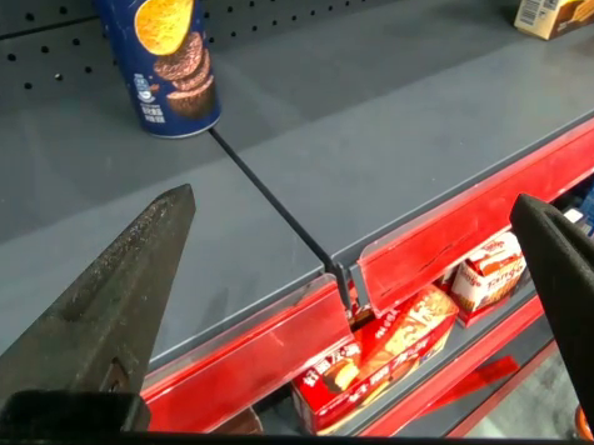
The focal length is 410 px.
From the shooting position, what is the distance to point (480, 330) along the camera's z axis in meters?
0.614

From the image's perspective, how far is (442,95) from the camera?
0.326 meters

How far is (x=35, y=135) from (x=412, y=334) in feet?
1.506

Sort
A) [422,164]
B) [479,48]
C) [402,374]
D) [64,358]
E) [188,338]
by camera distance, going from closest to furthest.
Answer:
1. [64,358]
2. [188,338]
3. [422,164]
4. [479,48]
5. [402,374]

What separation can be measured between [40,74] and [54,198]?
160mm

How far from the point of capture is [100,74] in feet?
1.252

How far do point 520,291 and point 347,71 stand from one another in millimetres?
503

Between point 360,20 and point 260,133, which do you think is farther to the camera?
point 360,20

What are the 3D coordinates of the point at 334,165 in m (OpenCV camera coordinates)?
(0.026, -0.038, 0.272)

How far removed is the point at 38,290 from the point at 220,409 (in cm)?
11.2

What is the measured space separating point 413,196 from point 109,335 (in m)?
0.211

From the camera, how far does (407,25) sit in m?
0.404

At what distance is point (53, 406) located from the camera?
66 mm

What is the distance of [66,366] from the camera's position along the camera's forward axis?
7.2cm

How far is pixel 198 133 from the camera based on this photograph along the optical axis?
30.2cm

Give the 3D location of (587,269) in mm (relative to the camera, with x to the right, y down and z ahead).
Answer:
(67, 11, 90)

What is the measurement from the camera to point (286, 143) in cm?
28.9

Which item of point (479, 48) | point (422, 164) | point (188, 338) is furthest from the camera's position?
point (479, 48)

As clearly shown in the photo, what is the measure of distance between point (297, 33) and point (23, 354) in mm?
397

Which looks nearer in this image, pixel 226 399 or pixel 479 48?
pixel 226 399

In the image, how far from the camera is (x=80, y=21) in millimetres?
355

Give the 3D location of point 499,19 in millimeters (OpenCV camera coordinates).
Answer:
(210, -211, 412)

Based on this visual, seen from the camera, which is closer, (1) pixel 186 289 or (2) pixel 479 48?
(1) pixel 186 289
